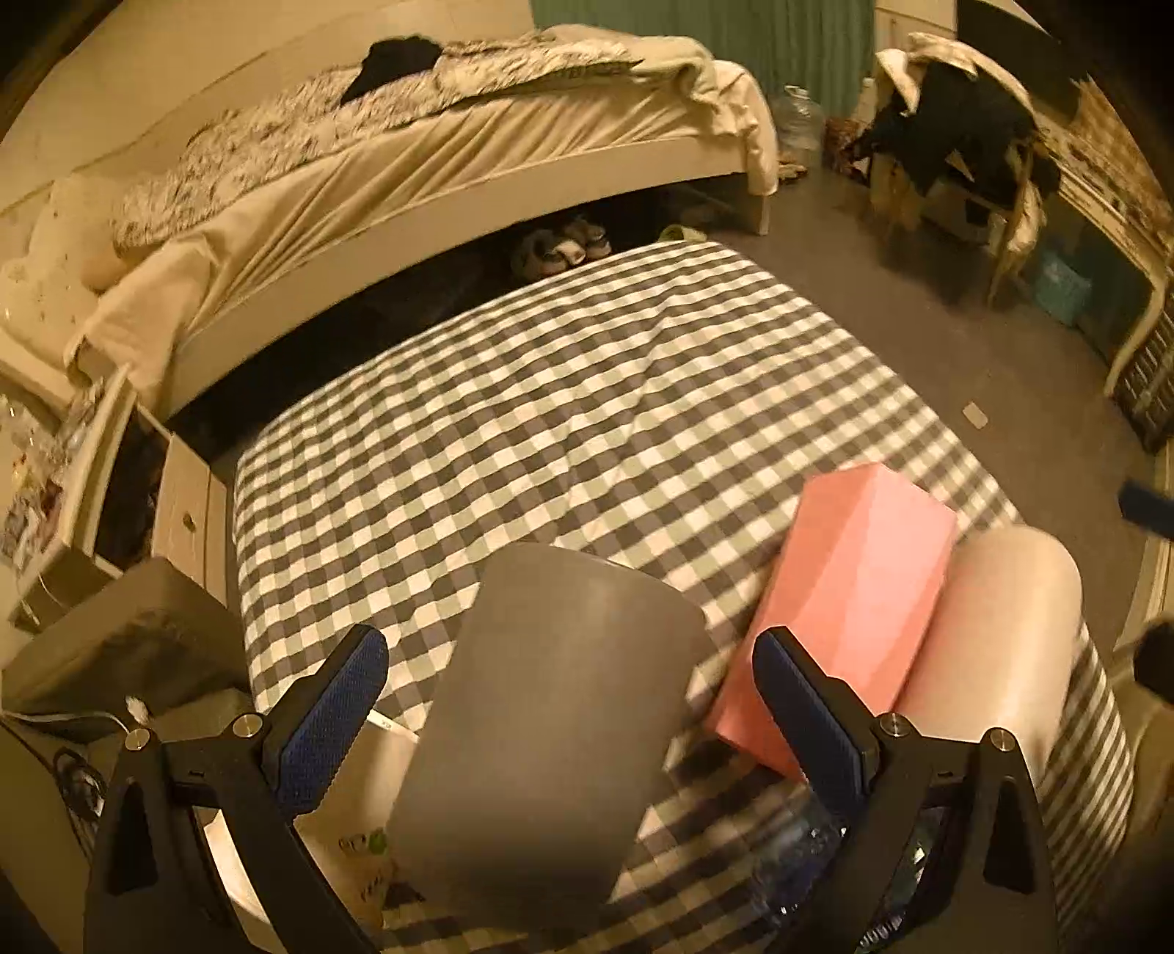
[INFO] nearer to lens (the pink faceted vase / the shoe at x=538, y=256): The pink faceted vase.
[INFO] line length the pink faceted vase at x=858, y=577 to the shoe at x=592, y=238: 123 cm.
